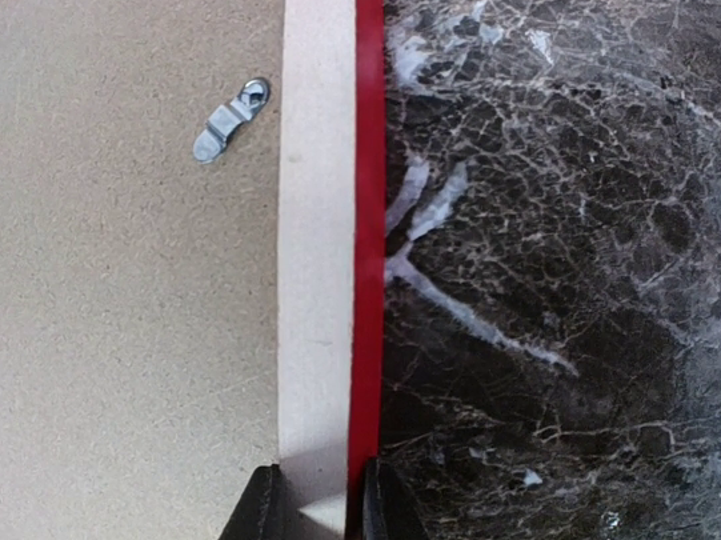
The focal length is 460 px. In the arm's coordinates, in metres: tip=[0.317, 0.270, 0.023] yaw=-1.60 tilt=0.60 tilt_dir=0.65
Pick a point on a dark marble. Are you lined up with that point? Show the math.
Dark marble: at (571, 359)
Where the gripper would land, going straight down: (323, 484)
Gap right in the image: about 0.052 m
Gap up in the image: about 0.030 m
Image right, in the arm's axes = (cos(yaw), sin(yaw)) = (cos(-1.60), sin(-1.60)) = (-0.029, -1.000)
Image up, in the arm's axes = (-sin(yaw), cos(yaw)) = (1.000, -0.029)
Move = gap right * image right + gap up * image up = 0.052 * (-0.029, -1.000) + 0.030 * (1.000, -0.029) = (0.028, -0.053) m
Goal = tip + move = (0.317, 0.270) + (0.028, -0.053) = (0.345, 0.217) m
Distance to move = sqrt(0.028^2 + (-0.053)^2) = 0.060 m
Lined up (within 0.02 m)? 0.060 >= 0.02, so no
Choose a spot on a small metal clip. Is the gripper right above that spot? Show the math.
Small metal clip: at (236, 112)
Where the gripper would land, going straight down: (323, 484)
Gap right in the image: about -0.020 m
Gap up in the image: about 0.084 m
Image right, in the arm's axes = (cos(yaw), sin(yaw)) = (cos(-1.60), sin(-1.60)) = (-0.029, -1.000)
Image up, in the arm's axes = (-sin(yaw), cos(yaw)) = (1.000, -0.029)
Move = gap right * image right + gap up * image up = -0.020 * (-0.029, -1.000) + 0.084 * (1.000, -0.029) = (0.085, 0.018) m
Goal = tip + move = (0.317, 0.270) + (0.085, 0.018) = (0.402, 0.288) m
Distance to move = sqrt(0.085^2 + 0.018^2) = 0.087 m
Lined up (within 0.02 m)? 0.087 >= 0.02, so no
